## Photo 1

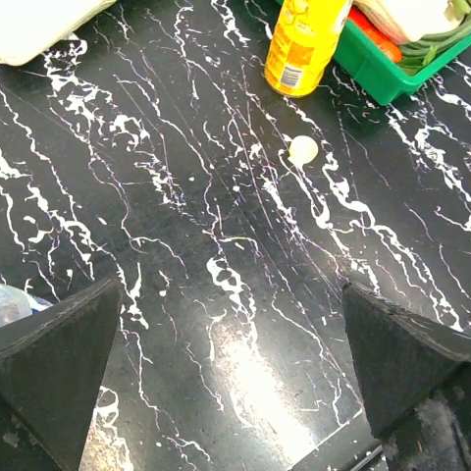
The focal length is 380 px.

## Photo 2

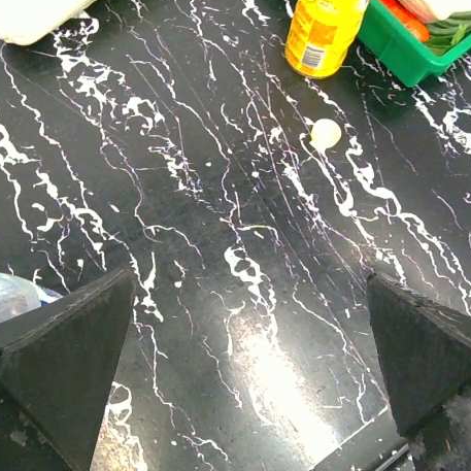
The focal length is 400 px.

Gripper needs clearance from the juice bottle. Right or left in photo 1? Left
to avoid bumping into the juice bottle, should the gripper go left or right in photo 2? Left
